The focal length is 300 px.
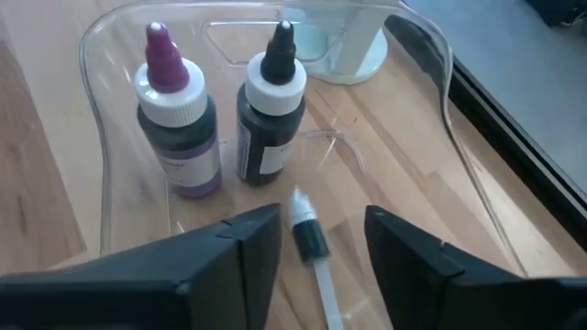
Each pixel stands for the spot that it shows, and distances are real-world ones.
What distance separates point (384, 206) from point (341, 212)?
3.5 cm

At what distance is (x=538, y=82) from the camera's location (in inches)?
68.55

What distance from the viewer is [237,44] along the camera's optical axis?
27.3 cm

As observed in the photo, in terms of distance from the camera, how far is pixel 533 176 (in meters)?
0.26

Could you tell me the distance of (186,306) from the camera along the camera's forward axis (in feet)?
0.12

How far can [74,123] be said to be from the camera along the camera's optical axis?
0.689ft

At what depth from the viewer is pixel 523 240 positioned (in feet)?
0.78

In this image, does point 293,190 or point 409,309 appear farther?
point 293,190

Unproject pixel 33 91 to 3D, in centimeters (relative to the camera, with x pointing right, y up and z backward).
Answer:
(-19.4, 5.5, -21.4)

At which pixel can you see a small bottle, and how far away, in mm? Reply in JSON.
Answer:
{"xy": [307, 228], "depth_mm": 201}

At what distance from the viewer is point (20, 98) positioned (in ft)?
0.69

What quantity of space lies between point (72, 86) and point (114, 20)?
0.08 m

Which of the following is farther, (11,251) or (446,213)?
(446,213)

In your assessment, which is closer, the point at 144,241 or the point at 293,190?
the point at 144,241

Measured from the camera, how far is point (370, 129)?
0.26 meters

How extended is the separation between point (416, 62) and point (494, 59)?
186.1cm

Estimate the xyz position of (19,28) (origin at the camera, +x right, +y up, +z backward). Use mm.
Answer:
(-221, 109, -234)

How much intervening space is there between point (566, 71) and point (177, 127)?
98.16 inches
